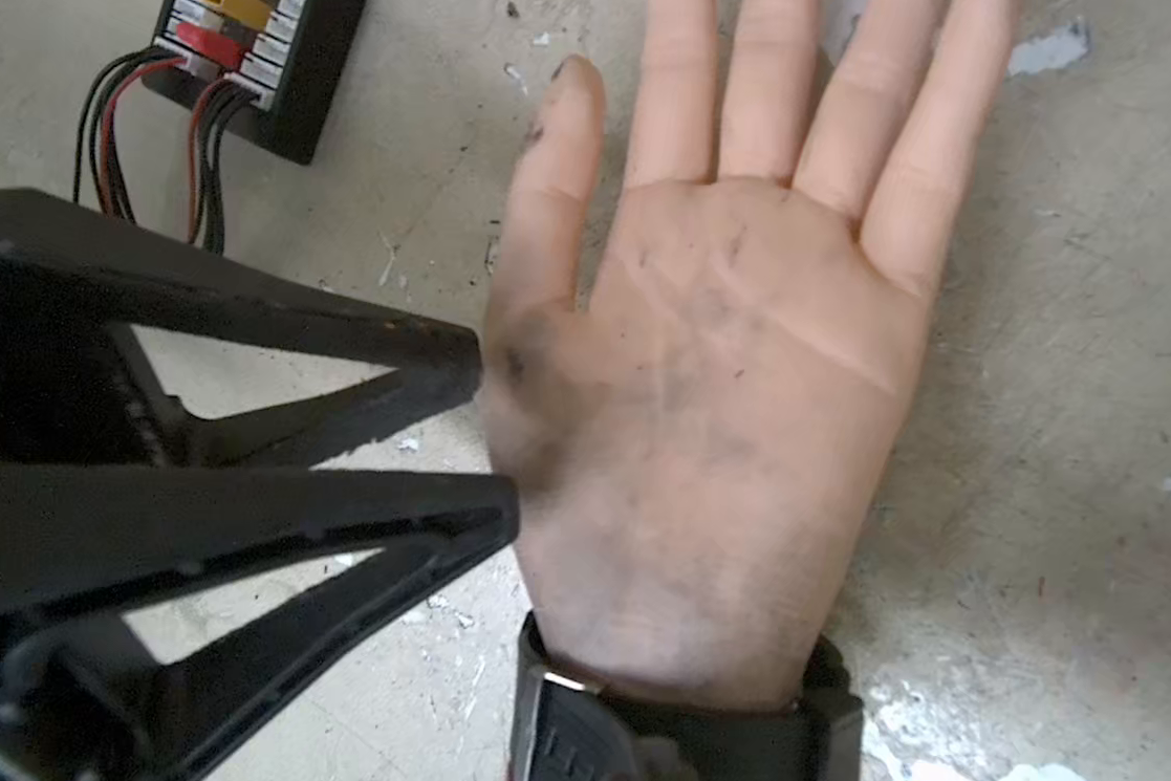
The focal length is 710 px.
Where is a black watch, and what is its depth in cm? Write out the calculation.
Position in the image: (773, 762)
Edge pixels: (512, 732), (860, 761)
Size in the image = sqrt((860 - 512)^2 + (761 - 732)^2) = 349 px
Physical size: about 6.4 cm
Depth = focal length * physical size / size in the image = 710 * 6.4 / 349 = 13.0 cm
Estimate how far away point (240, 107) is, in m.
0.22
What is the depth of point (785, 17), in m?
0.15
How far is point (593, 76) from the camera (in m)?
0.15
